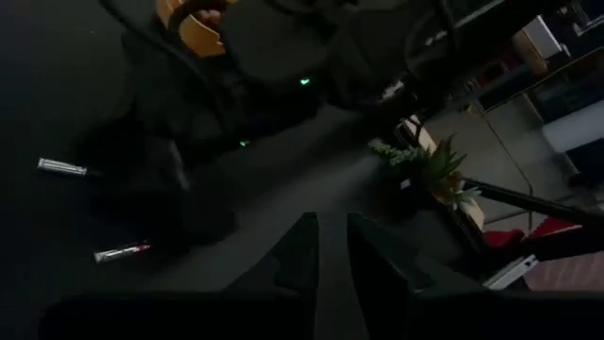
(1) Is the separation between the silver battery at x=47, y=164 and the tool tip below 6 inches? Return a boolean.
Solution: false
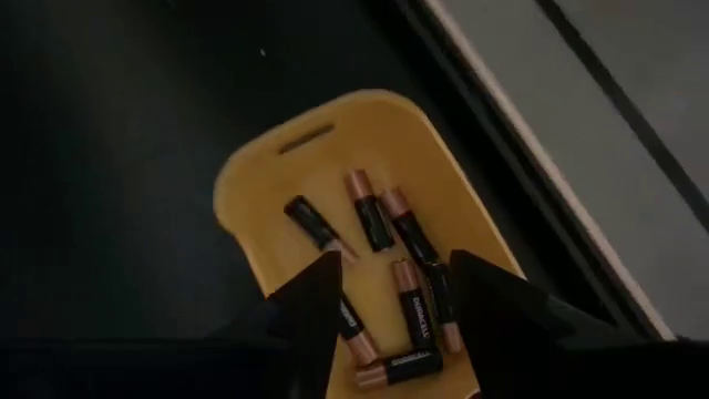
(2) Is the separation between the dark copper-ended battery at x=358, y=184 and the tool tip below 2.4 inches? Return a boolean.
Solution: false
